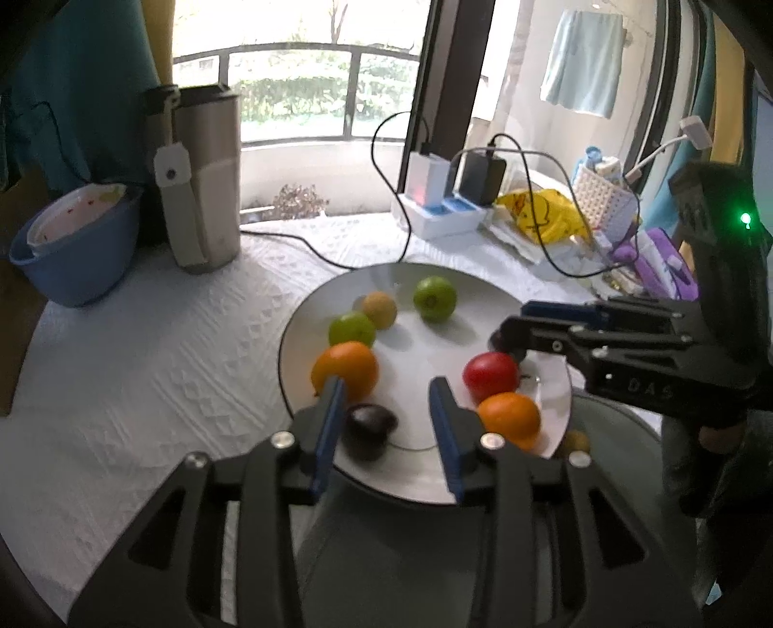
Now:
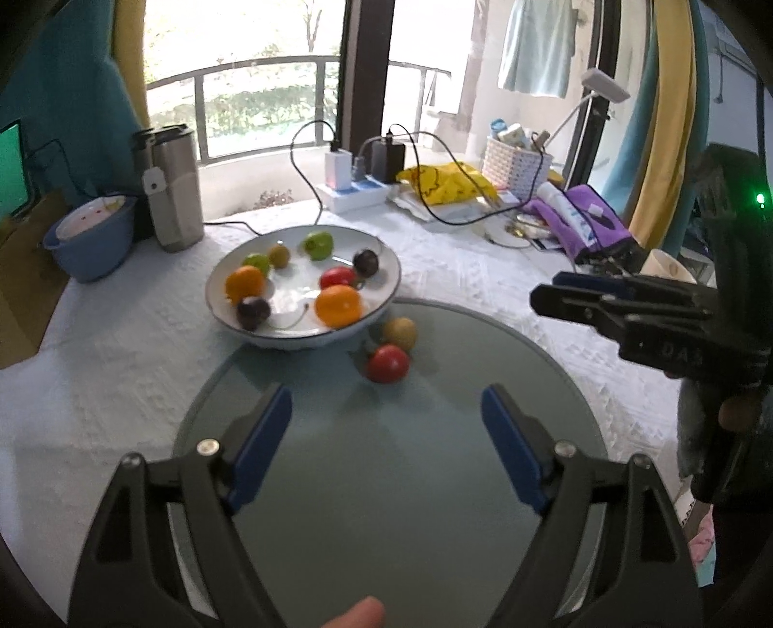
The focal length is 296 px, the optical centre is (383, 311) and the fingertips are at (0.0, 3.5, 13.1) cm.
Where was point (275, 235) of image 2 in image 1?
[367, 274]
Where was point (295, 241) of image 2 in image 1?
[394, 285]
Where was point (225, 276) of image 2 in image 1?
[310, 351]
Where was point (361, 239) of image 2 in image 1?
[478, 290]
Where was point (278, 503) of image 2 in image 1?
out of view
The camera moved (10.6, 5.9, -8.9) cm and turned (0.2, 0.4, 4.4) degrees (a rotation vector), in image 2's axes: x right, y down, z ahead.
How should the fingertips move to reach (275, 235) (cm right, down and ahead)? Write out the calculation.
In image 1: (367, 274)
Lens distortion: too large to triangulate
Depth: about 30.9 cm
Right of the camera: about -12.1 cm
Down from the camera: about -8.5 cm
From the fingertips = (right, down, depth) - fingertips = (-12.1, -8.5, 30.9) - (0.0, 3.5, 13.1) = (-12.1, -12.0, 17.8) cm
Between the fingers? no
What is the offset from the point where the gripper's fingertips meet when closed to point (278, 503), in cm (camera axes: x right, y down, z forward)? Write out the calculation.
In image 1: out of view, so can't triangulate
Depth: about 13.9 cm
Right of the camera: about -6.2 cm
Down from the camera: about 11.3 cm
From the fingertips = (right, down, depth) - fingertips = (-6.2, 11.3, 13.9) - (0.0, 3.5, 13.1) = (-6.2, 7.8, 0.8) cm
Between the fingers? no
